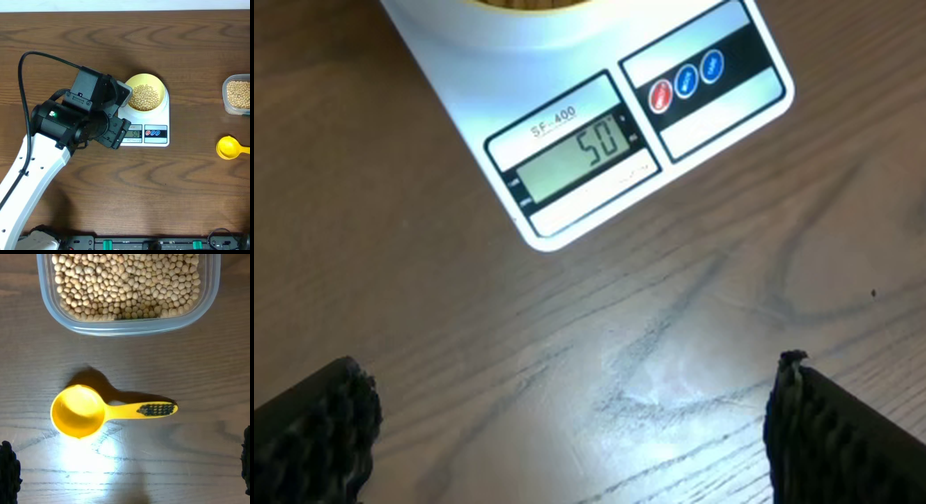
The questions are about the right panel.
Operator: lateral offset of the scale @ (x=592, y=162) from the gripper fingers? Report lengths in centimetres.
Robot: right: 0.7 centimetres
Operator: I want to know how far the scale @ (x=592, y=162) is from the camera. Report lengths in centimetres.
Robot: 27.1 centimetres
